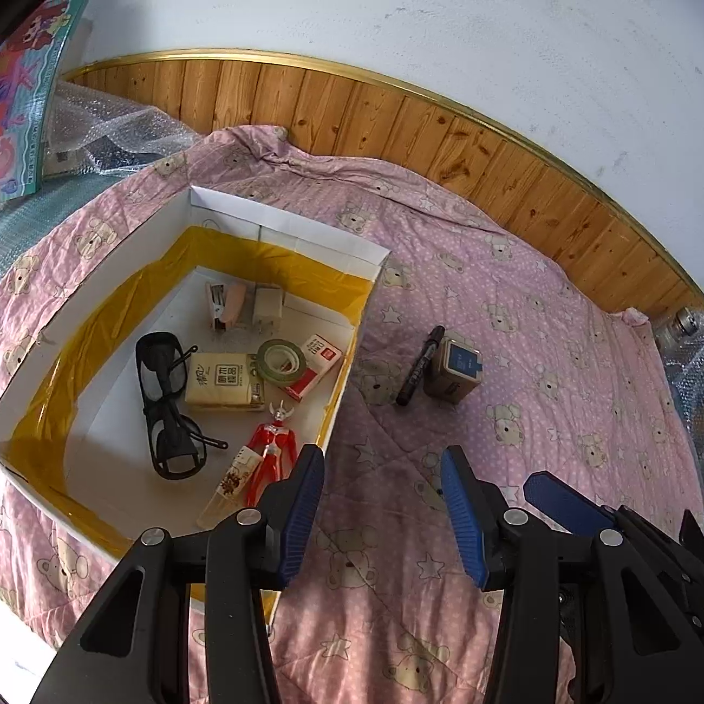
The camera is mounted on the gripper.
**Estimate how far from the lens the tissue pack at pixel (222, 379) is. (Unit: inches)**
10.8

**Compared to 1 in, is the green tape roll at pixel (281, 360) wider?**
Yes.

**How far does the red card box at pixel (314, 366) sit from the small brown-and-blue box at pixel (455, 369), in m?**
0.145

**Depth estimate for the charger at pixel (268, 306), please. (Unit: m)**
0.339

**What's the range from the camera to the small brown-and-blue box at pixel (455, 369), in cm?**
34.3

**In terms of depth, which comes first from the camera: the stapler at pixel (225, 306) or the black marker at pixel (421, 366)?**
stapler

